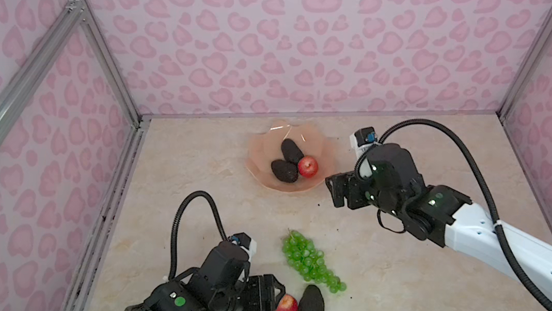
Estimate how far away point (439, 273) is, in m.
0.904
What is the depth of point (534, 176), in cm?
112.8
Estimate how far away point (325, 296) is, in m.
0.868
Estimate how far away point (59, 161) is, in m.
0.912
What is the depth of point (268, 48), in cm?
108.3
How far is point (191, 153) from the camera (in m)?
1.146
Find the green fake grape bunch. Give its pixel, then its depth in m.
(298, 250), 0.907 m
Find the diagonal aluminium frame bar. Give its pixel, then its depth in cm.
(70, 13), 90.8 cm
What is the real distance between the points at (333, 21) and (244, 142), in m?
0.431
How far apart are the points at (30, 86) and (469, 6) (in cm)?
102.3
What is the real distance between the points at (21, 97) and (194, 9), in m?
0.448
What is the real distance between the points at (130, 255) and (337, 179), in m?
0.571
